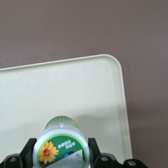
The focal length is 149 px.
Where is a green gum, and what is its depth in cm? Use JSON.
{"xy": [61, 153], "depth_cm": 13.3}
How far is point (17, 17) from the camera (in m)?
0.307
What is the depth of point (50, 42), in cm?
30.9
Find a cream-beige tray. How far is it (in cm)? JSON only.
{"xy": [5, 100], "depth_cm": 31.1}
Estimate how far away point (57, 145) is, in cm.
13.4
